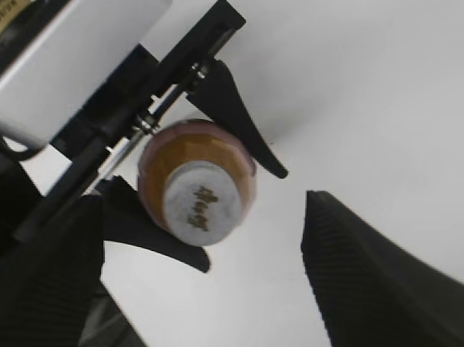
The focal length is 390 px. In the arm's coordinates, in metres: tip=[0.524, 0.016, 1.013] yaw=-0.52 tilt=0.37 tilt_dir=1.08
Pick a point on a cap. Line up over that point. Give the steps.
Cap: at (199, 203)
Spot straight below the gripper: (205, 206)
Gap right in the picture ≈ -0.001 m
Gap up in the picture ≈ 0.000 m
Picture right, in the arm's axes = (cos(yaw), sin(yaw)) = (cos(-0.52), sin(-0.52)) = (0.868, -0.497)
Picture up, in the arm's axes = (-sin(yaw), cos(yaw)) = (0.497, 0.868)
Move = gap right × picture right + gap up × picture up = -0.001 × (0.868, -0.497) + 0.000 × (0.497, 0.868) = (-0.001, 0.000) m
Target = tip + move = (0.524, 0.016) + (-0.001, 0.000) = (0.523, 0.016) m
Distance to move = √((-0.001)² + 0.000²) = 0.001 m
Already lined up (within 0.02 m)? 0.001 < 0.02, so yes
